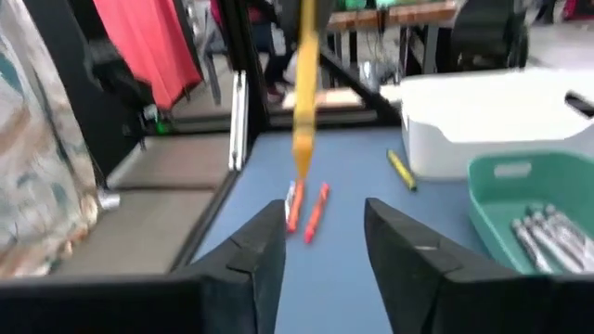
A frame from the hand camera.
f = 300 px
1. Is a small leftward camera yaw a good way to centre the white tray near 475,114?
no
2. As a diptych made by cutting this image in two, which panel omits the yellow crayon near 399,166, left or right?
left
